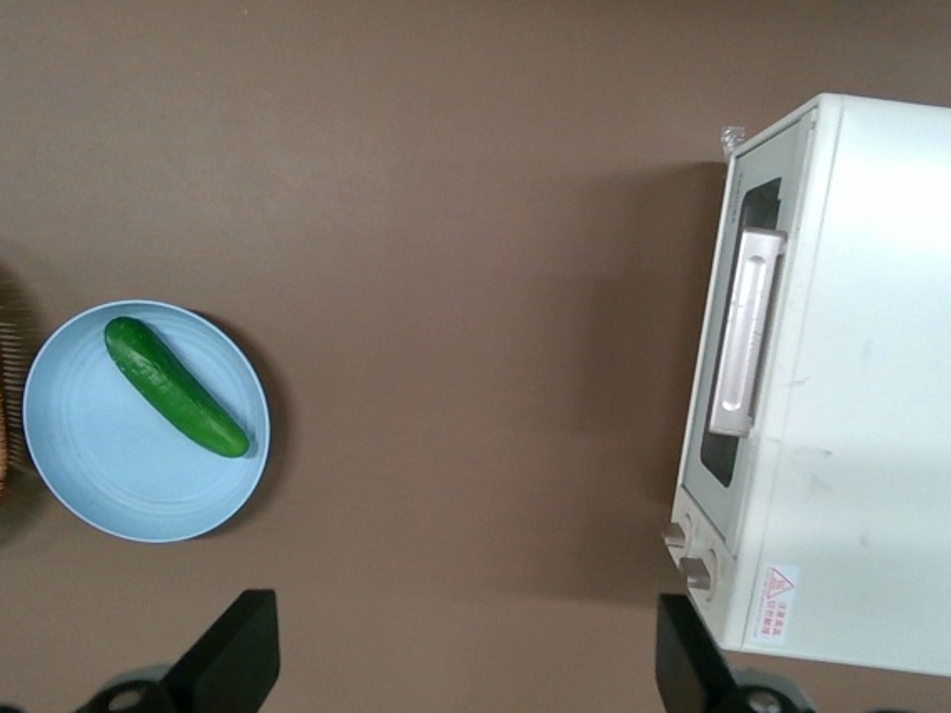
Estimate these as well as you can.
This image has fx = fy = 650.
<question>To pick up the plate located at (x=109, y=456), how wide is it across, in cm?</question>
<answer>about 22.1cm</answer>
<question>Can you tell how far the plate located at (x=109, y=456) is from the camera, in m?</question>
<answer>about 0.602m</answer>
